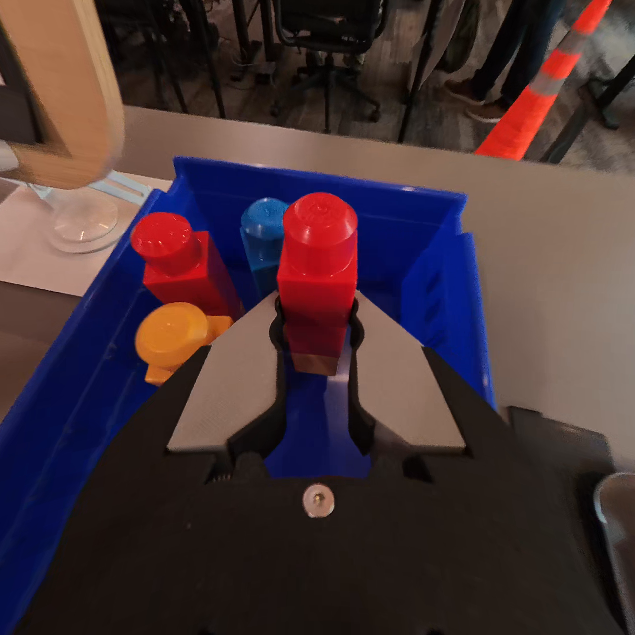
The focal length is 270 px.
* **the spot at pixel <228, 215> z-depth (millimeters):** 229
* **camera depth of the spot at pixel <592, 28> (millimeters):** 941
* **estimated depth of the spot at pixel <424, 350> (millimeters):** 92
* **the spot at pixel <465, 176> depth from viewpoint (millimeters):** 346
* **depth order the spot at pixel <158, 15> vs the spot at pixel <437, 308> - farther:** spot at pixel <158, 15>
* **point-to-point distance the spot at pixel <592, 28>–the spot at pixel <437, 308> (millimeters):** 1543
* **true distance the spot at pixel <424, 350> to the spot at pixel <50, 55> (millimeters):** 177
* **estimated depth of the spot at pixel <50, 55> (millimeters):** 101
